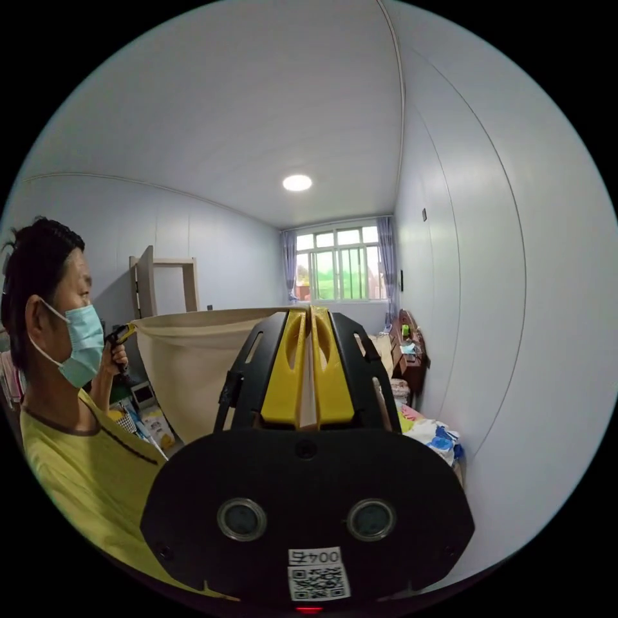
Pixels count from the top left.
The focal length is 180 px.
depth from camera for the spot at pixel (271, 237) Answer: About 4.51 m
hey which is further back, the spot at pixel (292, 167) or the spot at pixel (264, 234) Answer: The spot at pixel (264, 234)
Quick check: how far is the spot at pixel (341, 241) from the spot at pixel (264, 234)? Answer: About 2.05 m
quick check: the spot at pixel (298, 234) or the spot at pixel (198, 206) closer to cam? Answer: The spot at pixel (198, 206)
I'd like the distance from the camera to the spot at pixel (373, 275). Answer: About 4.40 m
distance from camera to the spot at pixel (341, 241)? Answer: About 4.52 m
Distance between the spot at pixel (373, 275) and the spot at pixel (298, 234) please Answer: About 2.39 m
